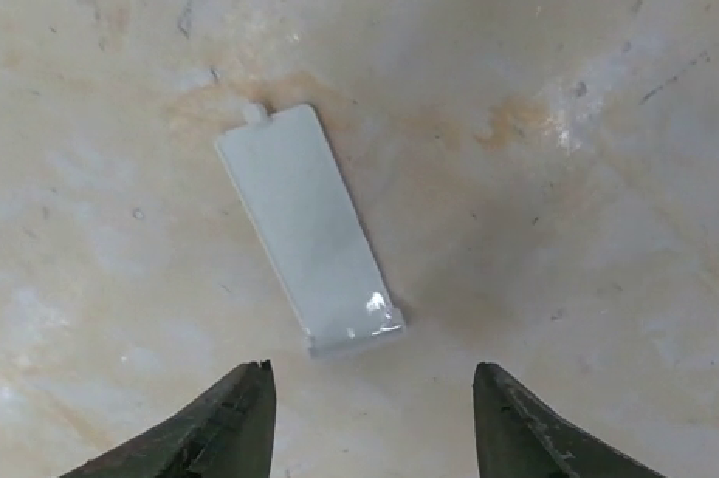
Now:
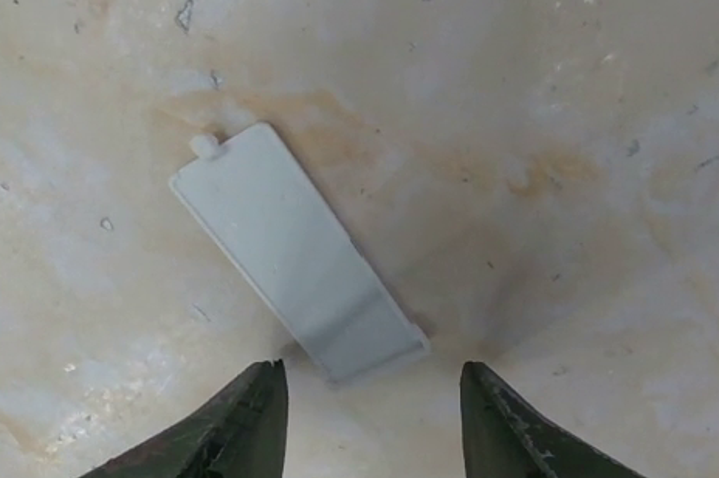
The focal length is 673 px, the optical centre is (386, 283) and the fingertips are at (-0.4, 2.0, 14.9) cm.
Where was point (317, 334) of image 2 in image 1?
[320, 304]
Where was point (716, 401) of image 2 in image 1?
[715, 332]
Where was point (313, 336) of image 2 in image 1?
[317, 307]
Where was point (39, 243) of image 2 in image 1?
[84, 238]
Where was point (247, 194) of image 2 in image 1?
[274, 158]
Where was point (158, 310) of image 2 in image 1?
[189, 290]
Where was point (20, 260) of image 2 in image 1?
[70, 256]
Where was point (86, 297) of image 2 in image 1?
[127, 285]
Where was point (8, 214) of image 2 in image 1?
[58, 214]
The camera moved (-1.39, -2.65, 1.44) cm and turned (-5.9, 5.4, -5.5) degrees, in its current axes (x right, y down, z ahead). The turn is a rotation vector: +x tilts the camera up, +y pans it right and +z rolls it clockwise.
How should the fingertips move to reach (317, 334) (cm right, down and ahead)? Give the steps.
Same point in image 1: (320, 304)
Lens distortion: small
Corrected for the turn = (320, 304) rotated by (5.9, -5.4, 5.5) degrees = (257, 225)
Disparity in y = 225 − 334 = -109 px
Pixels from centre = 225 − 283 = -58 px
Depth = (focal length × move down − pixels from centre × move ahead) / disparity = (673 × (-2.65) − (-58) × 1.44) / (-109) = (-1783.45 − (-83.52)) / (-109) = -1699.93 / (-109) = 15.6 cm
Right of the camera = (x − centre x) × depth / focal length = (317 − 386) × 15.6 / 673 = -1.6 cm
Down from the camera = (y − centre y) × depth / focal length = (334 − 283) × 15.6 / 673 = 1.2 cm
Offset = (right, down, depth) − fingertips = (-1.6, 1.2, 15.6) − (-0.4, 2.0, 14.9) = (-1.2, -0.8, 0.7) cm
Between the fingers? maybe
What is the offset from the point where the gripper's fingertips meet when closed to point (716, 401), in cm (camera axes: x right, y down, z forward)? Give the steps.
Same point in image 1: (715, 332)
Lens distortion: small
Corrected for the turn = (715, 332) rotated by (5.9, -5.4, 5.5) degrees = (636, 289)
Disparity in y = 289 − 401 = -112 px
Pixels from centre = 289 − 283 = 6 px
Depth = (focal length × move down − pixels from centre × move ahead) / disparity = (673 × (-2.65) − 6 × 1.44) / (-112) = (-1783.45 − 8.64) / (-112) = -1792.09 / (-112) = 16.0 cm
Right of the camera = (x − centre x) × depth / focal length = (716 − 386) × 16.0 / 673 = 7.8 cm
Down from the camera = (y − centre y) × depth / focal length = (401 − 283) × 16.0 / 673 = 2.8 cm
Offset = (right, down, depth) − fingertips = (7.8, 2.8, 16.0) − (-0.4, 2.0, 14.9) = (8.2, 0.8, 1.1) cm
Between the fingers? no
